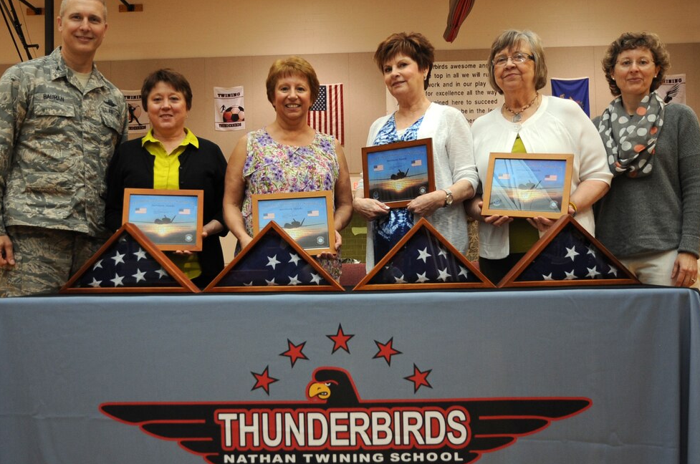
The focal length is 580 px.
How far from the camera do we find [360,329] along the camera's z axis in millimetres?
1558

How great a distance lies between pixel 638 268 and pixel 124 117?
7.21ft

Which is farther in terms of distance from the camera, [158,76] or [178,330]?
[158,76]

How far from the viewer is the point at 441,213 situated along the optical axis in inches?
87.1

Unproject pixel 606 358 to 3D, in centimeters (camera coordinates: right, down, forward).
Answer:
(68, 33, 155)

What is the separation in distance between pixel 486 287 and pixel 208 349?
0.79m

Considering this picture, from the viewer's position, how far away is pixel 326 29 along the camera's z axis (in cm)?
948

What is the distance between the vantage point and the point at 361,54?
30.9 feet

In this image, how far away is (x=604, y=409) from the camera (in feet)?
5.03

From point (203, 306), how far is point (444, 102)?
830cm

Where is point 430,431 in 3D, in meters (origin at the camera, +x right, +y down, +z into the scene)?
(0.21, 0.52, 1.53)

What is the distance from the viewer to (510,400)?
60.4 inches

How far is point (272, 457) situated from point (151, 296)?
53 cm

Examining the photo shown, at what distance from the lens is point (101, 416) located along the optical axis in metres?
1.53

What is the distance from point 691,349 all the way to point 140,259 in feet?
5.03

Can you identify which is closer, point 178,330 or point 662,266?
point 178,330

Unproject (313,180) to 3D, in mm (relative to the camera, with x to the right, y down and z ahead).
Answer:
(-142, -202, 2260)

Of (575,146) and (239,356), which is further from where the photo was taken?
(575,146)

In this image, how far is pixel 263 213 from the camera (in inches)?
74.5

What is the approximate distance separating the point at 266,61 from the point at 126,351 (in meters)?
8.57

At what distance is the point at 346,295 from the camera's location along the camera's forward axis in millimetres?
1570
